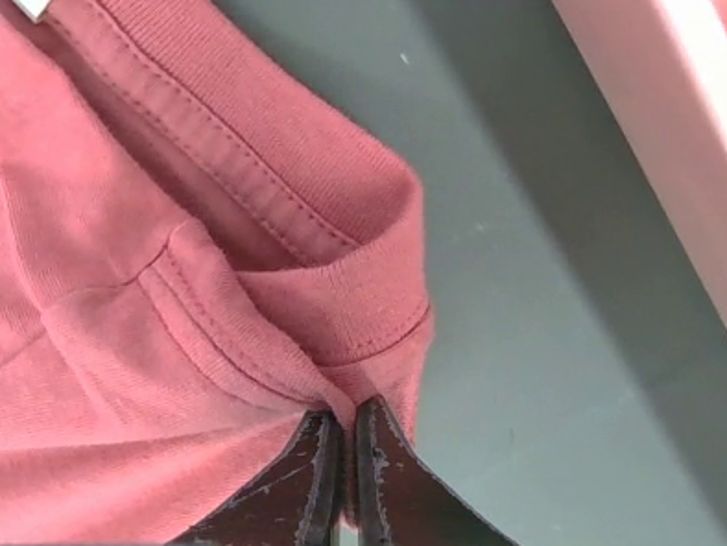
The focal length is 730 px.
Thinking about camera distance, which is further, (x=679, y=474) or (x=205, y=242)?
(x=679, y=474)

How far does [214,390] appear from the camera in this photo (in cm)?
15.0

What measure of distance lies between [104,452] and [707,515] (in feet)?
0.508

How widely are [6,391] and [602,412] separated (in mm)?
141

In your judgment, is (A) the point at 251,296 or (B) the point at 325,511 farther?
(A) the point at 251,296

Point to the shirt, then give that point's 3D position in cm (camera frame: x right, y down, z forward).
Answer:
(4, 233), at (-7.7, -0.8, 15.5)

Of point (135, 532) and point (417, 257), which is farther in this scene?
point (135, 532)

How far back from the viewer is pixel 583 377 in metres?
0.176

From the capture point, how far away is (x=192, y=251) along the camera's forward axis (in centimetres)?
14.8

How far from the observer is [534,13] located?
5.99 inches

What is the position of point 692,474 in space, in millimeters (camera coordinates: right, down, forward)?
(86, 53, 184)

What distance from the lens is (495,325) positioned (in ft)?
0.565

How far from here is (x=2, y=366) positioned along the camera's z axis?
0.160 meters

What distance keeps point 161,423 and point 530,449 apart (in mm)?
91

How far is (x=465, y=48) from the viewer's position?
154 mm

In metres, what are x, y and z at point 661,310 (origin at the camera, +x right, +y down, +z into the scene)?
(0.071, 0.009, 0.171)

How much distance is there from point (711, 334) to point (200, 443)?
4.86 inches

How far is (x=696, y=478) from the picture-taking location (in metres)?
0.184
